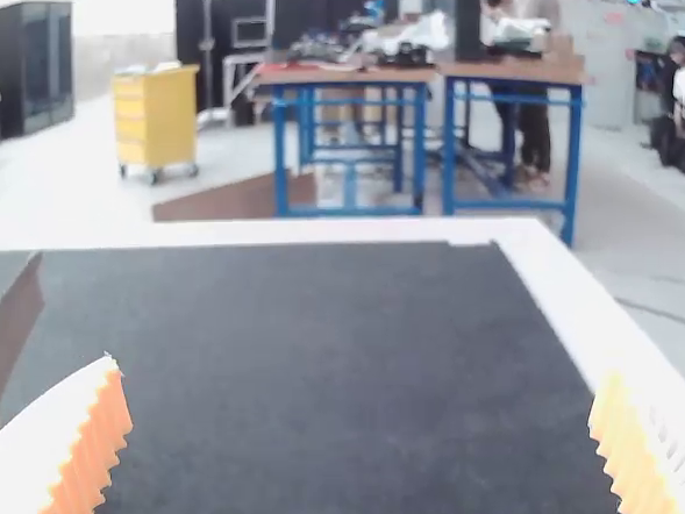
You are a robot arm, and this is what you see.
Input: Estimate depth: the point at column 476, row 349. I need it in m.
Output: 0.663 m
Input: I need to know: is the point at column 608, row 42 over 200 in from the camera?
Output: yes
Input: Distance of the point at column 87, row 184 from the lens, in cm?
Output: 526.2 cm
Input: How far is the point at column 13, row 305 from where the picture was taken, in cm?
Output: 38.0 cm
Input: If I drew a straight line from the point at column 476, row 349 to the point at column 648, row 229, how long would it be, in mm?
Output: 4008 mm
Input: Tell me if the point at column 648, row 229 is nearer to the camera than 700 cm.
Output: yes
